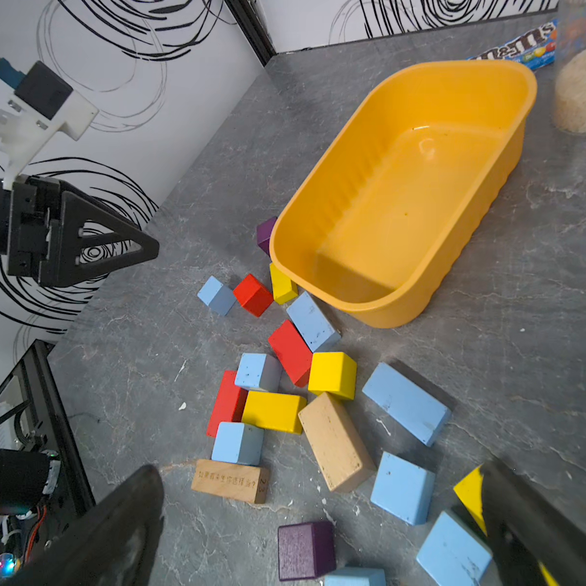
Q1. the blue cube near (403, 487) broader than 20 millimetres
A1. yes

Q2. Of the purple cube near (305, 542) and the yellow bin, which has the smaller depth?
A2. the purple cube

